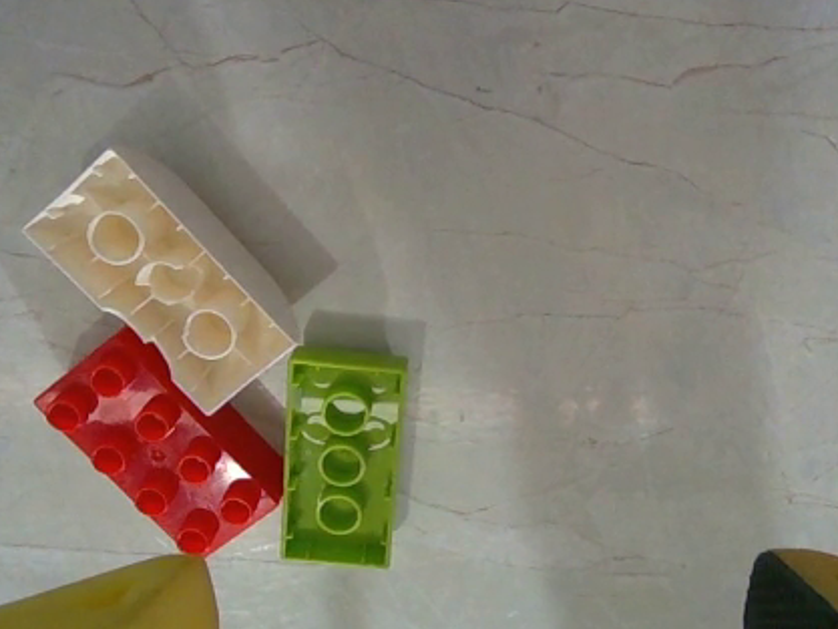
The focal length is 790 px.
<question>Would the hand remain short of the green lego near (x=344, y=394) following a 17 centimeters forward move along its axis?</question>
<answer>No.</answer>
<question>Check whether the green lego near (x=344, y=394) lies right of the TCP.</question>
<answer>No.</answer>
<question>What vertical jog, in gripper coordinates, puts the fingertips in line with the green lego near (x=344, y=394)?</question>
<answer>Down by 4.6 centimeters.</answer>
